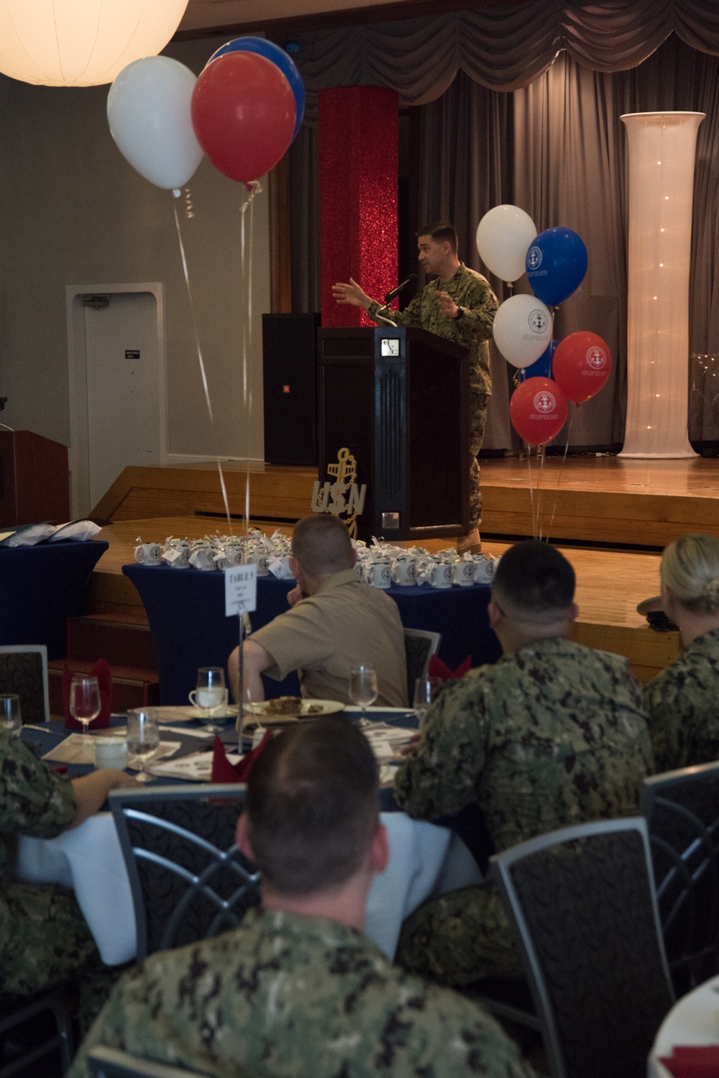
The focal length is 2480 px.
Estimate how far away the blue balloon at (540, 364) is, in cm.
1143.2
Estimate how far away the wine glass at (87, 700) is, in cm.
548.0
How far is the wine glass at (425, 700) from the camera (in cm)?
561.0
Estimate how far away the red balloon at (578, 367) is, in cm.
1062.6
